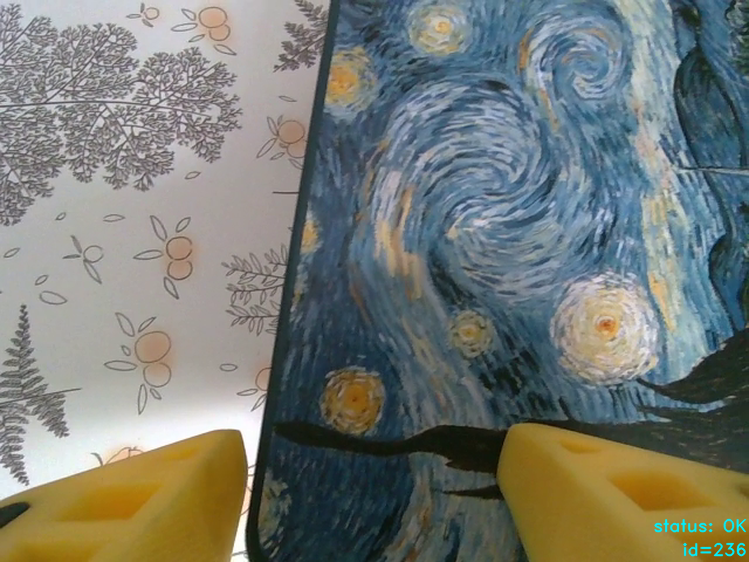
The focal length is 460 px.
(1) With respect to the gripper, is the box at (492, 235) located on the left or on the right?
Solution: Right.
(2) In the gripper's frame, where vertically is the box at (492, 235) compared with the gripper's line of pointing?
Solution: Up by 3.8 cm.
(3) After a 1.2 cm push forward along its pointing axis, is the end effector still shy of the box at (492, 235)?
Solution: Yes.
